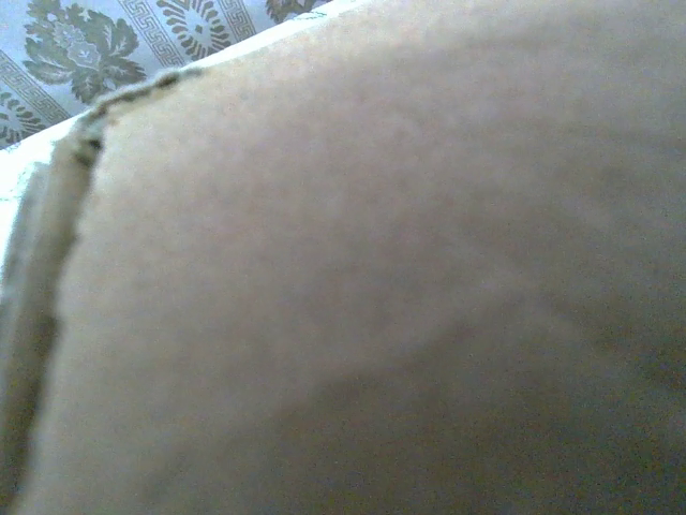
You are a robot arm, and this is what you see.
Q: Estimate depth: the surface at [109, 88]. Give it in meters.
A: around 0.283 meters
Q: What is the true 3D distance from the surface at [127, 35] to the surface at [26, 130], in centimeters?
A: around 10.1 centimeters
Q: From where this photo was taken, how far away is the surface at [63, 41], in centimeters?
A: around 25.1 centimeters
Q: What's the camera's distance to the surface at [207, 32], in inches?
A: around 10.9 inches
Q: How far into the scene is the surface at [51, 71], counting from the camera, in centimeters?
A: around 26.2 centimeters
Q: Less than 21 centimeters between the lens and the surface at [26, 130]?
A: no
